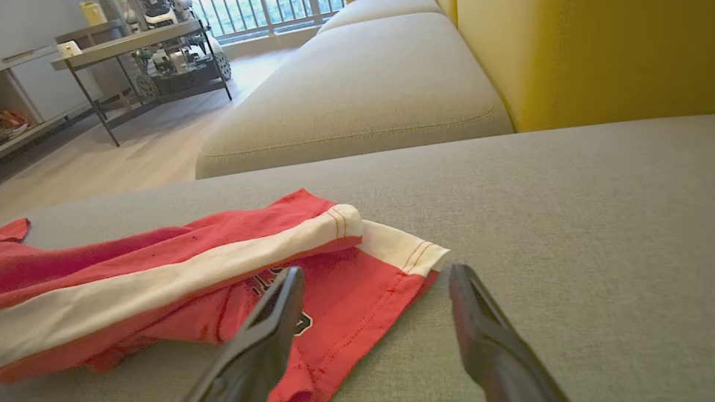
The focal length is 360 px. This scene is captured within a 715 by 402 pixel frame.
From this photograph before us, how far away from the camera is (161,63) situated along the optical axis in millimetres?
2877

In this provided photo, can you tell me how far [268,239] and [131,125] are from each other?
2641mm

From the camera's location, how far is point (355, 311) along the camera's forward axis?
0.204 m

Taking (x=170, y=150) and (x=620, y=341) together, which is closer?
(x=620, y=341)

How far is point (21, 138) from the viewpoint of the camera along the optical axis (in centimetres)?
207.7

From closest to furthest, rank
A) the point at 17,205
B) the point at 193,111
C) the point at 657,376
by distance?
1. the point at 657,376
2. the point at 17,205
3. the point at 193,111

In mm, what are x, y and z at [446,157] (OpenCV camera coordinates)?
(88, -42, 363)

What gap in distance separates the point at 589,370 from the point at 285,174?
0.332 meters

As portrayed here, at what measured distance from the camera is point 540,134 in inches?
15.35

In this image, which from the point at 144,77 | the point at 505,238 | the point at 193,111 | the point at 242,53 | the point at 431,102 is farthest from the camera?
the point at 242,53

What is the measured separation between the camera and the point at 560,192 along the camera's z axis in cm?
27.4

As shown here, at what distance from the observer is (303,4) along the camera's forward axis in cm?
371.1

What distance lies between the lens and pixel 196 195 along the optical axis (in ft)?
1.333

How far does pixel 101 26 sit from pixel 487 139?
3133 mm

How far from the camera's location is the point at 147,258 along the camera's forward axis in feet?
0.738

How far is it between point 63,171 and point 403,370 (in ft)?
7.596

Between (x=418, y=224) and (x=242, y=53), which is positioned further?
(x=242, y=53)

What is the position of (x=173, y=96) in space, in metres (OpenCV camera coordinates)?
(-1.162, -0.650, 2.419)

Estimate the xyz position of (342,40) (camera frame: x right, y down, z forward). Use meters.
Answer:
(-0.044, -0.498, 1.203)

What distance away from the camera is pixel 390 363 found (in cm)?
17.8

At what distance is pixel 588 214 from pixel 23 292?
1.148 feet

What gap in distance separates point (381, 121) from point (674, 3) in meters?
0.384

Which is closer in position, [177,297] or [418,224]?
[177,297]
